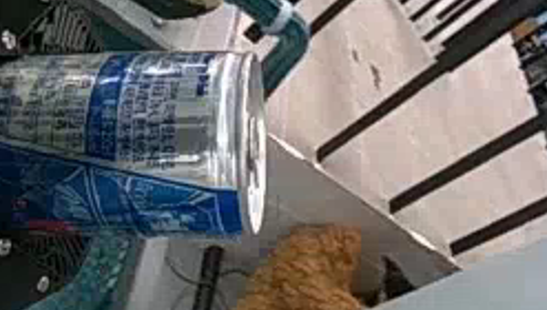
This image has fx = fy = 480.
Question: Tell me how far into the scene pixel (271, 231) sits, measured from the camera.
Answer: Looks like 1.39 m.

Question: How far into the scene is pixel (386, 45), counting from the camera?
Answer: Somewhere near 2.32 m.

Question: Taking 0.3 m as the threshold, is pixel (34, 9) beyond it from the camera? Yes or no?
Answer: no

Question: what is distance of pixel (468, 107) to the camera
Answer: 2.58 m, roughly.

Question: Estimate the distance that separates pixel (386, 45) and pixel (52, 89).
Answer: ~2.34 m

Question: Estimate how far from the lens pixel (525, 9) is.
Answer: 0.96 m from the camera.

